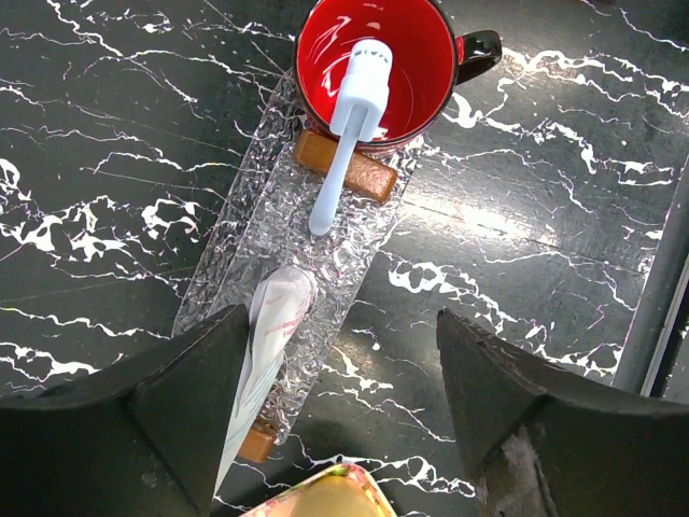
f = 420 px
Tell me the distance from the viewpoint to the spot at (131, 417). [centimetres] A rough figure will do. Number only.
7

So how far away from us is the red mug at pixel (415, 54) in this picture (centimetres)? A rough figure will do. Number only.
27

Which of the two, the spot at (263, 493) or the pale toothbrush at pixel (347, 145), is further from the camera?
spot at (263, 493)

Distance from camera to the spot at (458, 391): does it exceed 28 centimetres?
no

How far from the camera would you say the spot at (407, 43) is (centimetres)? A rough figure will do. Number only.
26

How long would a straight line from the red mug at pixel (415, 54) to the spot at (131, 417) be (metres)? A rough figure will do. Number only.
0.26

